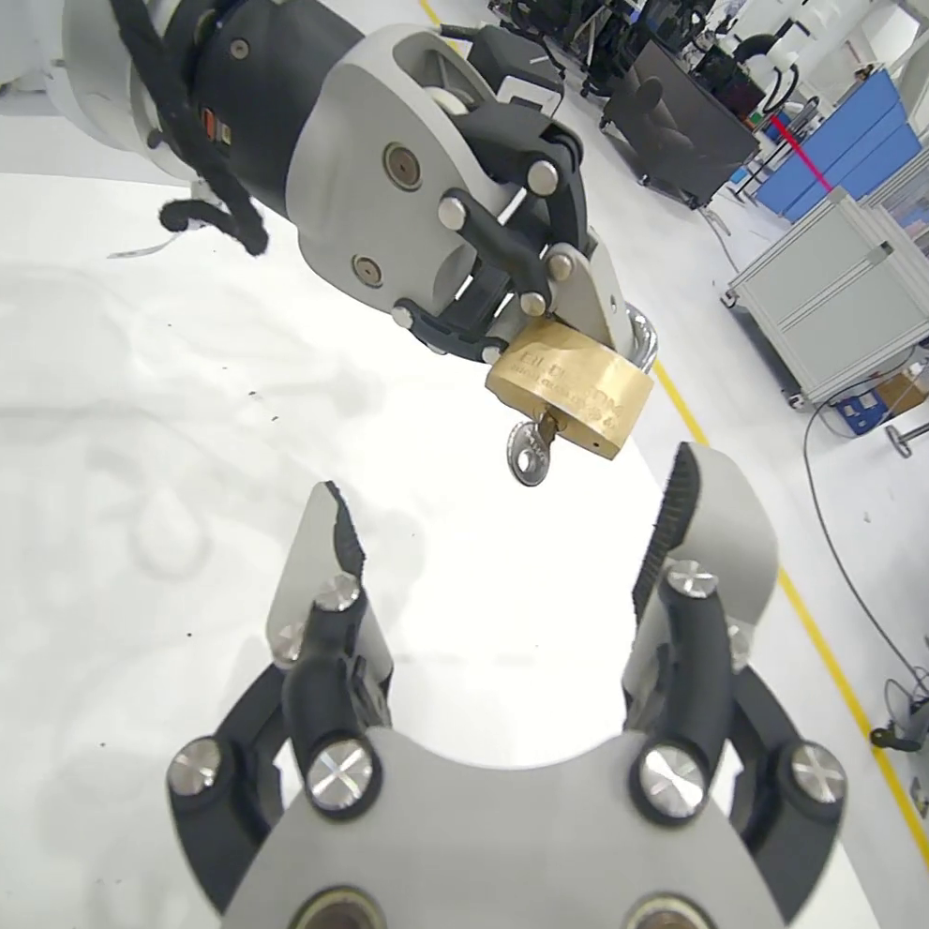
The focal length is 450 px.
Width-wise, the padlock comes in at 2.8 centimeters.
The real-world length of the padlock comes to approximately 4.9 centimeters.
